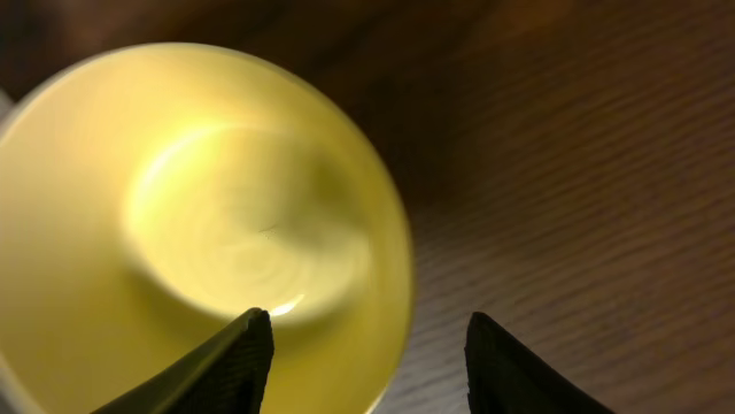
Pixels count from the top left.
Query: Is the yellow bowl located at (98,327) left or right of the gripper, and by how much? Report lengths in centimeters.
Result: Just about 8.6 centimeters left.
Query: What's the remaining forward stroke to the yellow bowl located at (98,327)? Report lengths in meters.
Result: The yellow bowl located at (98,327): 0.019 meters.
